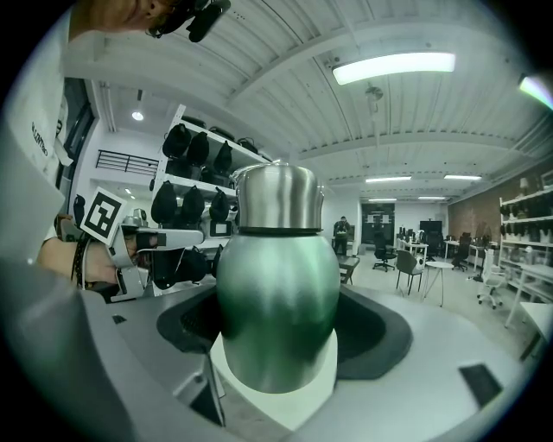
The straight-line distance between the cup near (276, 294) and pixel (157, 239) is 19.3 centimeters.
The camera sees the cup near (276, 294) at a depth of 5.2 centimeters.
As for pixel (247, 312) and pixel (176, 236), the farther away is pixel (176, 236).
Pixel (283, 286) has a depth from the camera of 5.3 centimeters.
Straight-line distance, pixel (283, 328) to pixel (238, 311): 2.4 centimeters.
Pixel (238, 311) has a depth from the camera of 5.6 centimeters.
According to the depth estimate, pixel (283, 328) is 5.2 centimeters from the camera.
